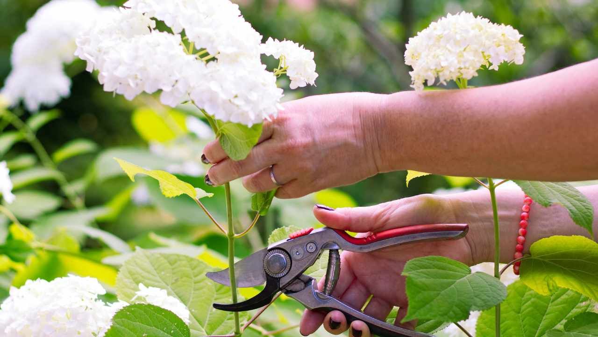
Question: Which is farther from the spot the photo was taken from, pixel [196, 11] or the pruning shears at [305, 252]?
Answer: the pruning shears at [305, 252]

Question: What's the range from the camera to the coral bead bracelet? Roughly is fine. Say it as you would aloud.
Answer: six hundred ninety-one millimetres

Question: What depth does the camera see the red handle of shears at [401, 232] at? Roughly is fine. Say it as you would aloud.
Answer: six hundred forty-one millimetres

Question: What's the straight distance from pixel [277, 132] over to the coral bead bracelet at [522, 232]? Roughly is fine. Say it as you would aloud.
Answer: two hundred thirty-two millimetres

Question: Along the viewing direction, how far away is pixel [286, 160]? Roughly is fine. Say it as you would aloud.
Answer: five hundred ninety-four millimetres

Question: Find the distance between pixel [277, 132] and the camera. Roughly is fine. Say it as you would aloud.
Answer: five hundred ninety-two millimetres

